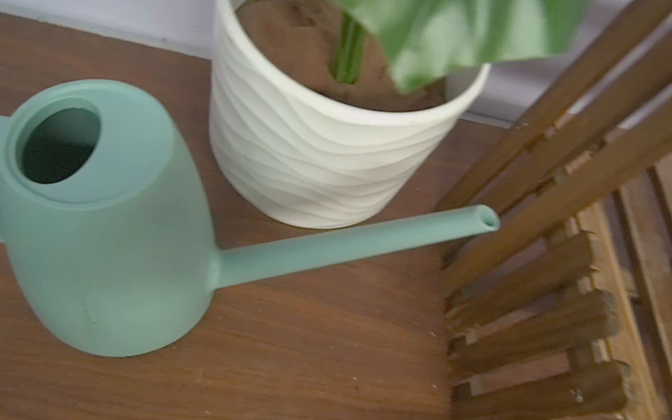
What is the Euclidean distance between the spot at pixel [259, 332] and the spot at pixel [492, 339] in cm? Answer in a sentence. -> The segment joining the spot at pixel [259, 332] and the spot at pixel [492, 339] has a length of 18.4 cm.
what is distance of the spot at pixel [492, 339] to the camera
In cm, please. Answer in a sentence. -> In this image, the depth of the spot at pixel [492, 339] is roughly 35.7 cm.
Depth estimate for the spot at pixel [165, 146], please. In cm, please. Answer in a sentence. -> The spot at pixel [165, 146] is at a depth of 21.6 cm.
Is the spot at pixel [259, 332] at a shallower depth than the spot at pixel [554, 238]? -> no
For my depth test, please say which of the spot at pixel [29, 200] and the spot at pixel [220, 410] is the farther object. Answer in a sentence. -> Comparing the spot at pixel [29, 200] with the spot at pixel [220, 410], the object at greater depth is the spot at pixel [220, 410].
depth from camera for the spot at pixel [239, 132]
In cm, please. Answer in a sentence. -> Along the camera's viewing axis, the spot at pixel [239, 132] is 32.8 cm out.
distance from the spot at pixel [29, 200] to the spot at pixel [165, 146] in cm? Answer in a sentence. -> The actual distance between the spot at pixel [29, 200] and the spot at pixel [165, 146] is close to 6.7 cm.
